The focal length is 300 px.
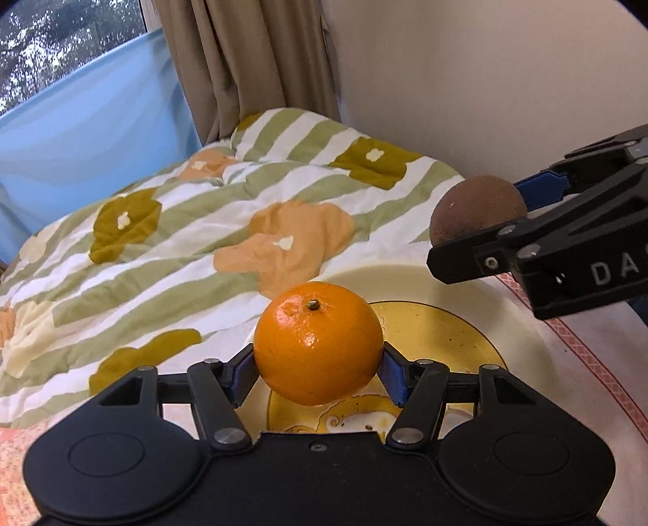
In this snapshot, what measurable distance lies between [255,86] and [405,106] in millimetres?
533

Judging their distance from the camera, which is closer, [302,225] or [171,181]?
[302,225]

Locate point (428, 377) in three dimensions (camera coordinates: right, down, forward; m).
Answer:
(0.036, 0.032, 0.092)

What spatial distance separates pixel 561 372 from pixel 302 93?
4.284 feet

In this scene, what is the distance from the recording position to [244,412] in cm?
15.8

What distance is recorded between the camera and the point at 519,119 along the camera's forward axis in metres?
0.575

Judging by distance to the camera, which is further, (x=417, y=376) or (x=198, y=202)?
(x=198, y=202)

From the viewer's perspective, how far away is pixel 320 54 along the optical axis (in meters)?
0.990

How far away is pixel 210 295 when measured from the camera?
50.4cm

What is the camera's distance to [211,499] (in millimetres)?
42

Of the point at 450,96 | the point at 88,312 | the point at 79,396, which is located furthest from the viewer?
the point at 450,96

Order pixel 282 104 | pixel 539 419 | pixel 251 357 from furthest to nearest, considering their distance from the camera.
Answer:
1. pixel 282 104
2. pixel 251 357
3. pixel 539 419

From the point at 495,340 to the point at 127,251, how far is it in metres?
0.731

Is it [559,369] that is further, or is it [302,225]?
[302,225]

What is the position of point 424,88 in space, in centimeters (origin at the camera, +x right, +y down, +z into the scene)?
(33.6, -61.5, 78.3)

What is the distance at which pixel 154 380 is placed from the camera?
0.274ft

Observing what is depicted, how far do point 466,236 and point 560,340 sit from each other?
0.166m

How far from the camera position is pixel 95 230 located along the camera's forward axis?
678 mm

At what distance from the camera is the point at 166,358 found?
0.429m

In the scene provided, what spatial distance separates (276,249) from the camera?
0.568 meters

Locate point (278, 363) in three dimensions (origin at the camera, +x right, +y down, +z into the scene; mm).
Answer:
(-16, 33, 117)

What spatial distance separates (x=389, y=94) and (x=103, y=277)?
1.065 metres

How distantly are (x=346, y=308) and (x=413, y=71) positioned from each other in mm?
988
